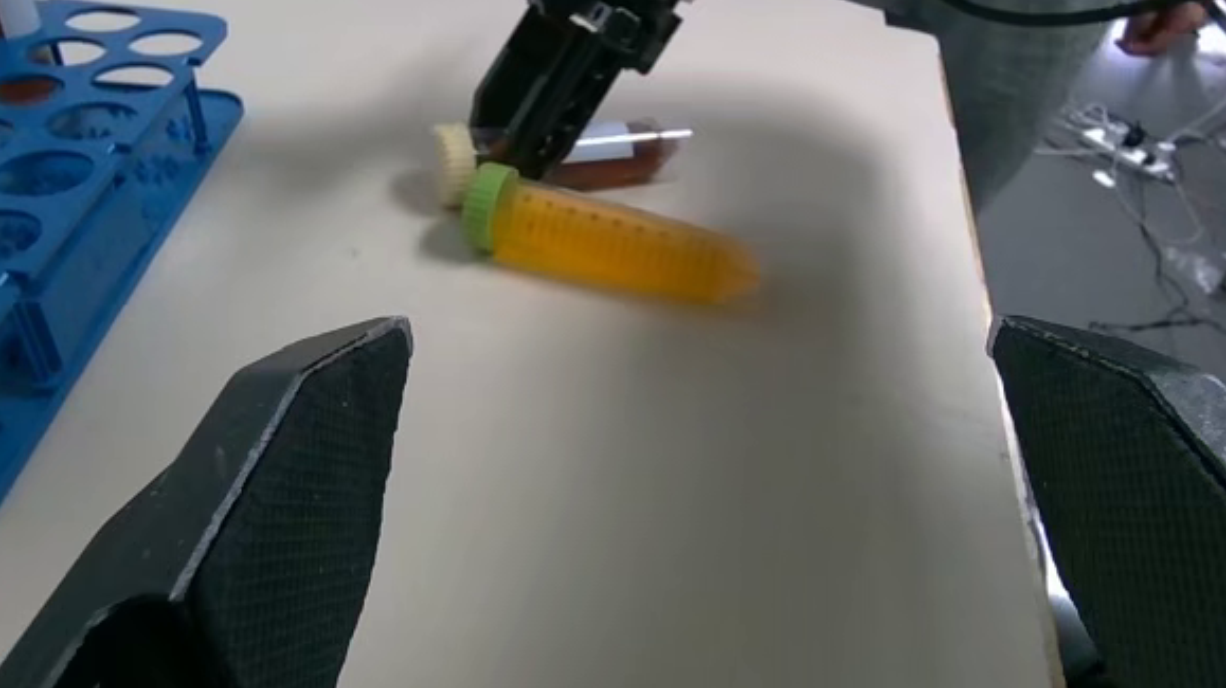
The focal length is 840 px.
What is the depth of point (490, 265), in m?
0.32
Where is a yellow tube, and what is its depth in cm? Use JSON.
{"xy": [543, 229], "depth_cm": 31.1}
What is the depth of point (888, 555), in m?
0.23
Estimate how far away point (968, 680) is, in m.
0.21
